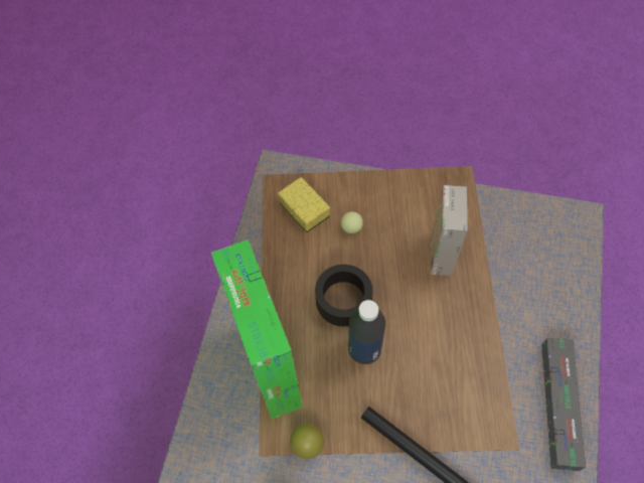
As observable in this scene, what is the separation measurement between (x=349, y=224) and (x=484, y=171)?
1.24 metres

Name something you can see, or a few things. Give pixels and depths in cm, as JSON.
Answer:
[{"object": "bottle", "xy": [366, 333], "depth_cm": 106.2}, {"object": "ball", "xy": [306, 442], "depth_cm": 106.9}, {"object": "box", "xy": [562, 406], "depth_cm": 110.9}]

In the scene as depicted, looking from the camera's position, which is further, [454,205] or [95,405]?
[95,405]

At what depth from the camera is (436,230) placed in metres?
1.21

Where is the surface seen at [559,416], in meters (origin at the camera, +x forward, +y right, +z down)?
(1.101, 0.392, 0.288)

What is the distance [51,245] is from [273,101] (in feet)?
3.22

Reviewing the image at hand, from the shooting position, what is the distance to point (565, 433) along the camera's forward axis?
1088 millimetres

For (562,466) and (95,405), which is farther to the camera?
(95,405)

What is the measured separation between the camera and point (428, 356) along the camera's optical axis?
119.0cm

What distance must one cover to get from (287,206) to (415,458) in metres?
0.53

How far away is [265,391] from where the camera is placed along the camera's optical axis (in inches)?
39.17

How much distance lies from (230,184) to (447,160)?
789 millimetres

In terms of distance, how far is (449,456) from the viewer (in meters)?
1.11

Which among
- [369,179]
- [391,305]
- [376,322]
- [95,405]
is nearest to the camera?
[376,322]

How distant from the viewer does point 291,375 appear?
97.6 centimetres

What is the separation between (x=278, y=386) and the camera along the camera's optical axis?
1.00 m

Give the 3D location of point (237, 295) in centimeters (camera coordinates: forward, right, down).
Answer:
(92.1, -11.8, 7.5)

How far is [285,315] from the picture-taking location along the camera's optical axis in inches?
48.56
